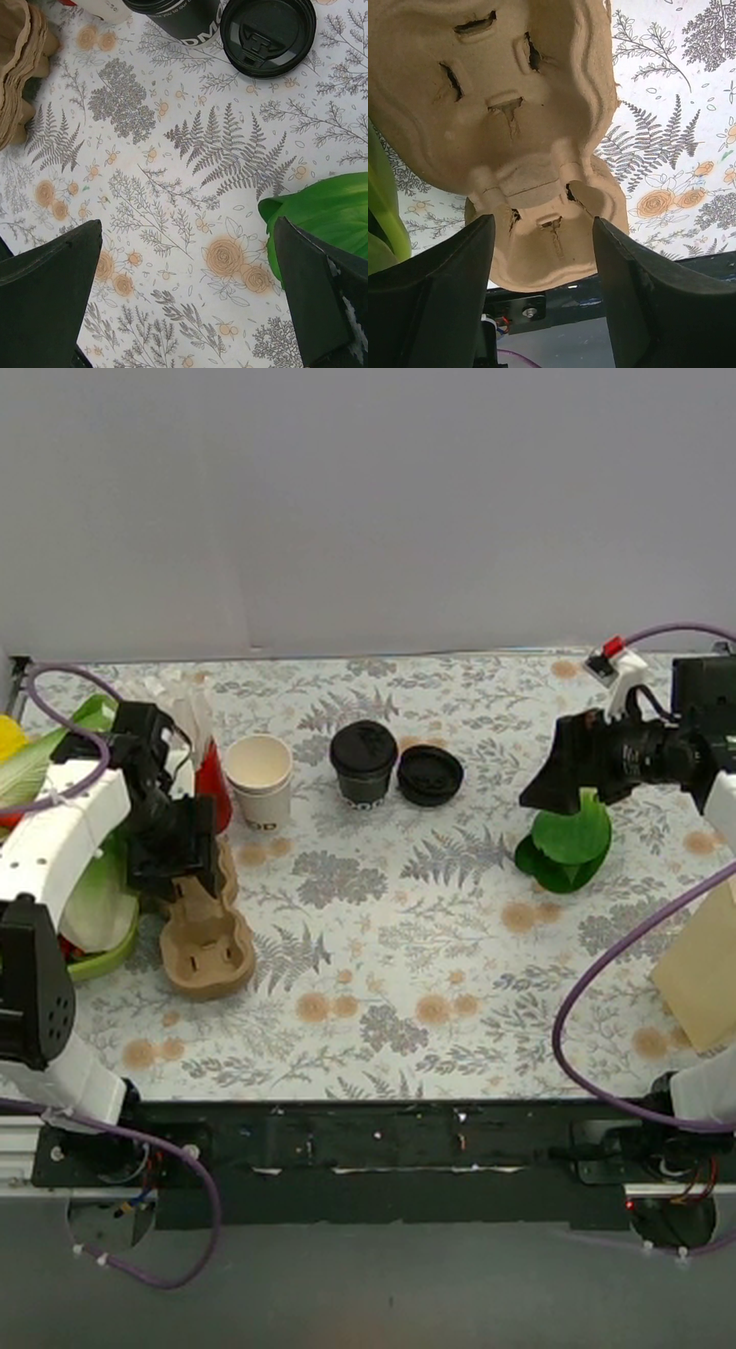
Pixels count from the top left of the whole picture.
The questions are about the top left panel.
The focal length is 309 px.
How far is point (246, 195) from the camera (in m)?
0.335
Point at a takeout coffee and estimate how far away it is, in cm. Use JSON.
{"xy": [175, 13], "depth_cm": 28.8}
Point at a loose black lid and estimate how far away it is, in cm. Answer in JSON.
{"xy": [268, 31], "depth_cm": 31.1}
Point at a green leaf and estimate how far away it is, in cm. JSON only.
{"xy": [363, 219], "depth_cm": 23.2}
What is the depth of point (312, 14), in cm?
29.4
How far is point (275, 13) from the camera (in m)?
0.311
